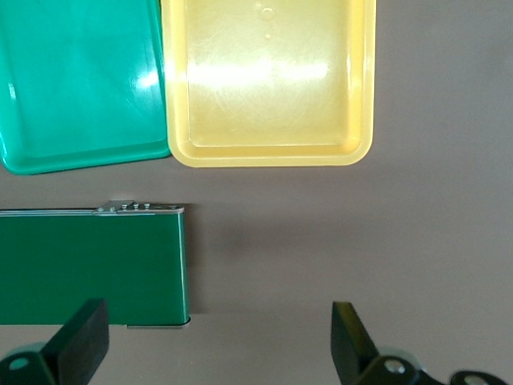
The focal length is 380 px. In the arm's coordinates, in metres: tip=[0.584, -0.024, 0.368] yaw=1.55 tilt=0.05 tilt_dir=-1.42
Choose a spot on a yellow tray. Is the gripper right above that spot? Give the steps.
Yellow tray: at (266, 52)
Where the gripper would land: (252, 181)
Error right in the image: about 0.020 m
Error up in the image: about 0.173 m
Image right, in the arm's axes = (cos(yaw), sin(yaw)) = (cos(1.55), sin(1.55)) = (0.021, 1.000)
Image up, in the arm's axes = (-sin(yaw), cos(yaw)) = (-1.000, 0.021)
Move = error right * image right + error up * image up = 0.020 * (0.021, 1.000) + 0.173 * (-1.000, 0.021) = (-0.173, 0.024) m
Target = tip + move = (0.584, -0.024) + (-0.173, 0.024) = (0.411, 0.000) m
Distance to move = sqrt((-0.173)^2 + 0.024^2) = 0.175 m
Lined up (within 0.02 m)? 0.175 >= 0.02, so no
